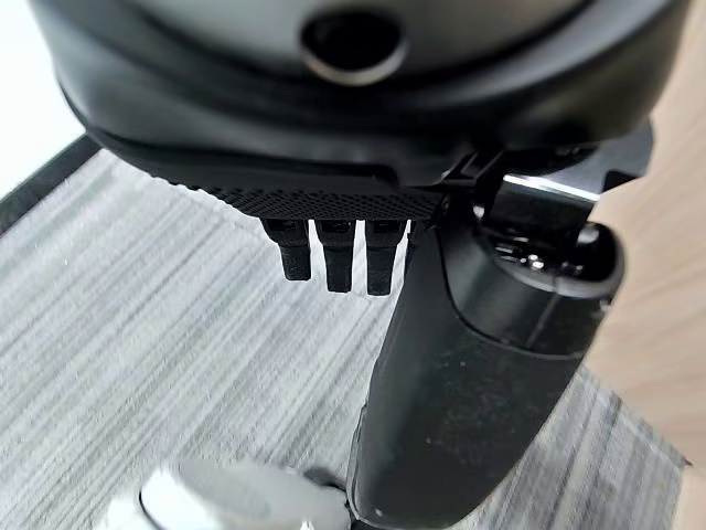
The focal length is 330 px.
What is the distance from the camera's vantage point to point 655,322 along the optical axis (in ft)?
1.153

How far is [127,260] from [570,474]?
2.493 feet

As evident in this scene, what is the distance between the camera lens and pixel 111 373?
1.628 feet

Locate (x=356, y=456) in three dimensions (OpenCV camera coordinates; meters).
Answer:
(-0.004, 0.053, 0.100)

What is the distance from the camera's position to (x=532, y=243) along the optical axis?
0.062 meters

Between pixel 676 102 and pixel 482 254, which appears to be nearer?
pixel 482 254

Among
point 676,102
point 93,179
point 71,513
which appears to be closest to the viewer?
point 676,102

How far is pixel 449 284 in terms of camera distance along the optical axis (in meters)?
0.060

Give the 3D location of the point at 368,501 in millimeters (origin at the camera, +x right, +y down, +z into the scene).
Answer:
(0, 60, 90)

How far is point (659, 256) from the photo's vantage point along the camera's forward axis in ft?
1.009

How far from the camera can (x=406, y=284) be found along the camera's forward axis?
74 millimetres

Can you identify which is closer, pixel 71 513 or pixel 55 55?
pixel 55 55

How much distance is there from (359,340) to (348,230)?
0.399 metres

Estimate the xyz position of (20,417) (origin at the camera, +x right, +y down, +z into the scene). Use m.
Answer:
(-0.504, 0.202, 0.472)

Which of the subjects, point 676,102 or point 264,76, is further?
point 676,102

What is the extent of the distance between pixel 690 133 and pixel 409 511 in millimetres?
314

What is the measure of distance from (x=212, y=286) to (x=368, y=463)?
0.535 m

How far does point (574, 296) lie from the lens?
0.176 ft

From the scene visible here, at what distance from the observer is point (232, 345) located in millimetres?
513

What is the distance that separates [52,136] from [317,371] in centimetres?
64.1

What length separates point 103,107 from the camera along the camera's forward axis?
4.9 centimetres

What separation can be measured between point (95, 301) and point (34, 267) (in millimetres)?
144

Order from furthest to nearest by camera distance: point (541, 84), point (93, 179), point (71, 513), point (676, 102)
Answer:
point (93, 179) → point (71, 513) → point (676, 102) → point (541, 84)
